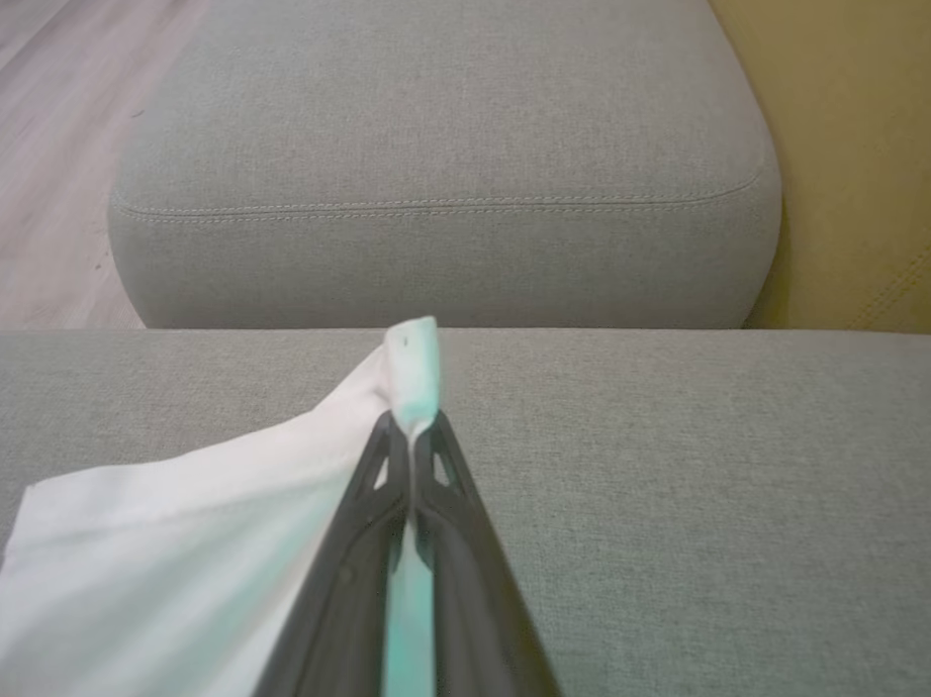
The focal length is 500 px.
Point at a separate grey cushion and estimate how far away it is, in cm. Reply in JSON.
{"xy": [444, 131], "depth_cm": 37.2}
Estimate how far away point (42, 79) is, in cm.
133.8
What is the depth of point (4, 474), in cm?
23.6
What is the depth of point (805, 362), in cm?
21.9
